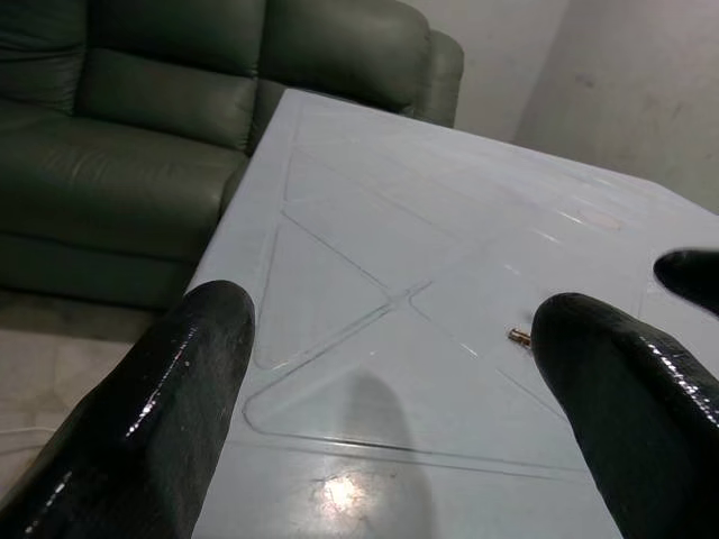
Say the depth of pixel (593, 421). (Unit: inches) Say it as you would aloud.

Three inches

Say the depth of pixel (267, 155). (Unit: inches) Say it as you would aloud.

Sixteen inches

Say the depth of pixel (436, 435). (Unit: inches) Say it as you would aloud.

Six inches

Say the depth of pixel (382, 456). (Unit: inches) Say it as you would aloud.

Six inches

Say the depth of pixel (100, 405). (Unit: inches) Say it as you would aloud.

Two inches

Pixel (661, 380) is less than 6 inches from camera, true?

Yes

